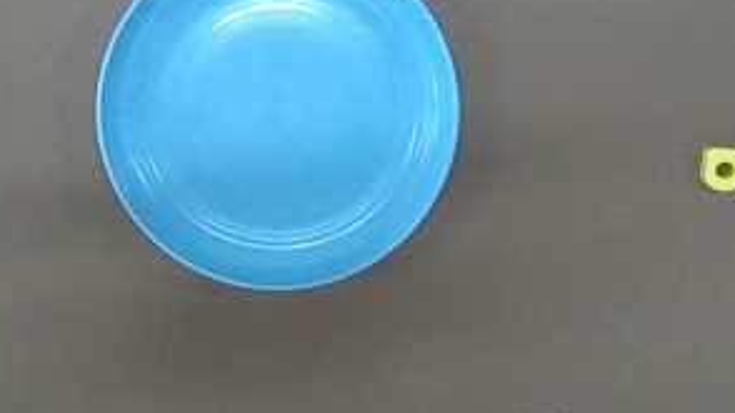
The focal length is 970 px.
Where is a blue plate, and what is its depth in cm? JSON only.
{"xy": [278, 88], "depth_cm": 54.6}
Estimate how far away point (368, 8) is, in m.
0.540
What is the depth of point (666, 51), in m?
0.554
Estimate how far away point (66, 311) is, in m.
0.560
